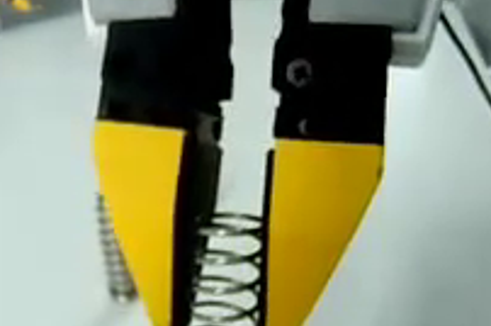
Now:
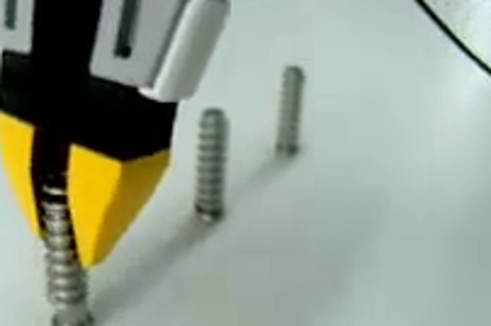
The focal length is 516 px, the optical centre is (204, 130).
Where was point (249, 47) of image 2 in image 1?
hidden
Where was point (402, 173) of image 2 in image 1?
hidden
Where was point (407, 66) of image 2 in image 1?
hidden
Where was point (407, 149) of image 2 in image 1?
hidden
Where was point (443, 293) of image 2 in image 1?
out of view
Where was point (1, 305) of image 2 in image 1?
out of view
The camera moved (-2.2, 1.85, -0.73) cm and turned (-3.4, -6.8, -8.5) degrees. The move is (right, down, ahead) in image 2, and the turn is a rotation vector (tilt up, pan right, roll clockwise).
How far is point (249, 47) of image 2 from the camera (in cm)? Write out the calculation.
Match in image 1: hidden, so can't triangulate
Depth by eye ≈ 61.3 cm
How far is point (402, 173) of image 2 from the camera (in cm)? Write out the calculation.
Match in image 1: hidden, so can't triangulate
Depth by eye ≈ 32.4 cm
